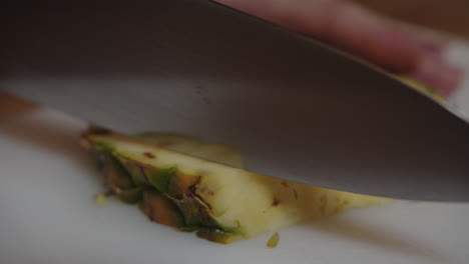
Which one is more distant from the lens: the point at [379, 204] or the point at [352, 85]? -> The point at [379, 204]
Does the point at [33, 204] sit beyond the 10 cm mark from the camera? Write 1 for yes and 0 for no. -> 1
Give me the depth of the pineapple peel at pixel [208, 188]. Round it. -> About 17 cm
